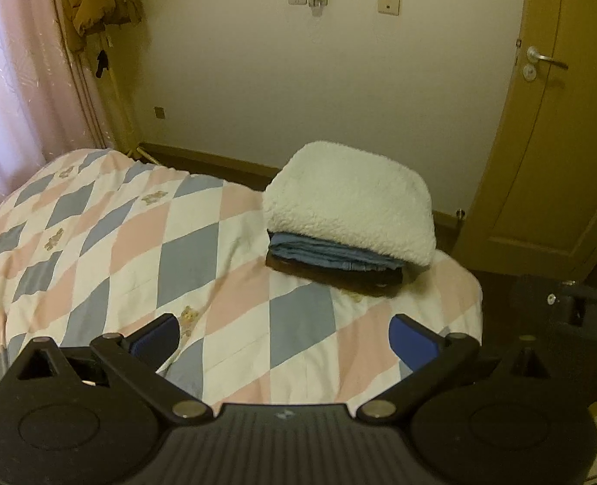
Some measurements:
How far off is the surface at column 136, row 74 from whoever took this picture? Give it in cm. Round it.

171

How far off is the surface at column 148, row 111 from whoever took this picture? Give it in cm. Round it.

191

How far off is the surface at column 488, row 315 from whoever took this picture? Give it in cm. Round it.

119

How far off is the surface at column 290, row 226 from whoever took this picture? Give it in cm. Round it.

54

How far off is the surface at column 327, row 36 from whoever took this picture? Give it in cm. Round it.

119

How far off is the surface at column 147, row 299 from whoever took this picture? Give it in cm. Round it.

59

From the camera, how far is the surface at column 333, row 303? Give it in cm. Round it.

61

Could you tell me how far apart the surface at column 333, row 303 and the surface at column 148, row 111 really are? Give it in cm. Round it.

198

